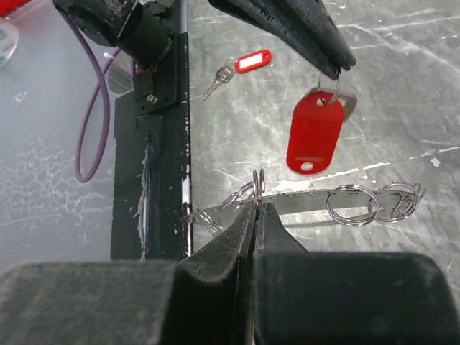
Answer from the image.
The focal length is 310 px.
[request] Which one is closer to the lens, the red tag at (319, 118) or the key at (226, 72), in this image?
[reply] When the red tag at (319, 118) and the key at (226, 72) are compared by distance to the camera, the closer is the red tag.
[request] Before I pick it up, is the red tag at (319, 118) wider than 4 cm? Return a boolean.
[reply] false
